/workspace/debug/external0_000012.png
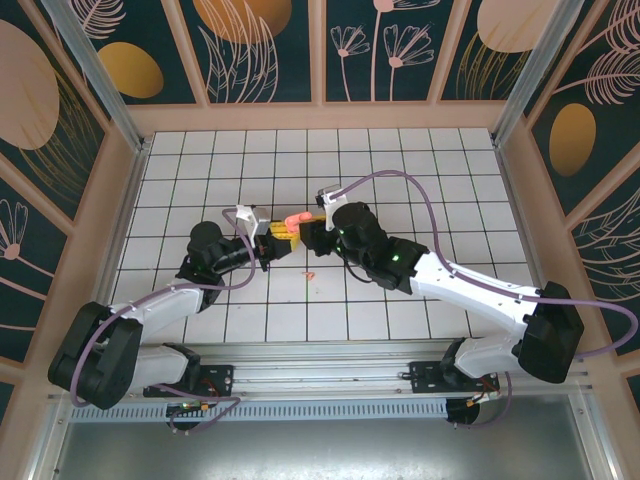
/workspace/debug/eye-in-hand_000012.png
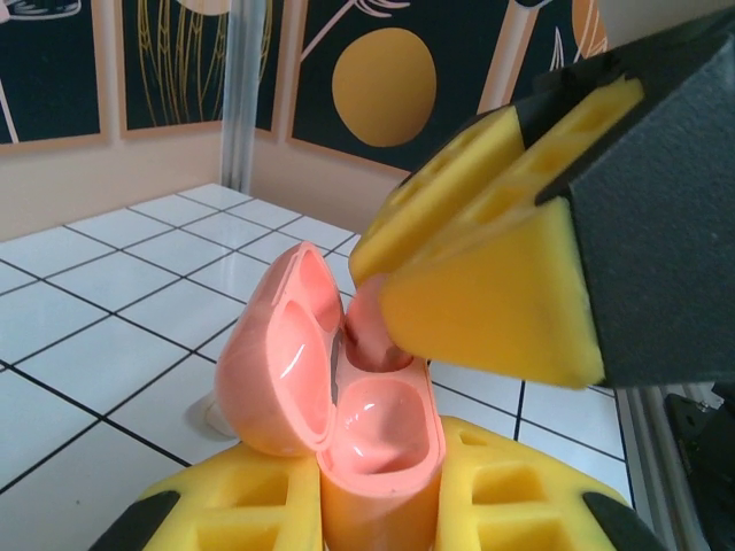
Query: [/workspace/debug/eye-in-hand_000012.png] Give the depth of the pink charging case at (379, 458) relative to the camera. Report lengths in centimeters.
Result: 7.5
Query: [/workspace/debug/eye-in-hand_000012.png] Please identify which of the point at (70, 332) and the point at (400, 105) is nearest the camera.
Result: point at (70, 332)
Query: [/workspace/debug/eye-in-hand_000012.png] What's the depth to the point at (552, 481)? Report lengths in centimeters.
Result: 6.5
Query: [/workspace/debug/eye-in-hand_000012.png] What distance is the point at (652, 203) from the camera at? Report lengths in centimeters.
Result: 6.8
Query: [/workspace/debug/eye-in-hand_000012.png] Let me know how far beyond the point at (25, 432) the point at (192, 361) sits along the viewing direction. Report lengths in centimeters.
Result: 9.7
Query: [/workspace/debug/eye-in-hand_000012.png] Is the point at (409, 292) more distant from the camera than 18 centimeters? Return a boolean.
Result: false
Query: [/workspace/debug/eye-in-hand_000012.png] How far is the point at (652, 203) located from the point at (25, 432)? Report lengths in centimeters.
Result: 39.8
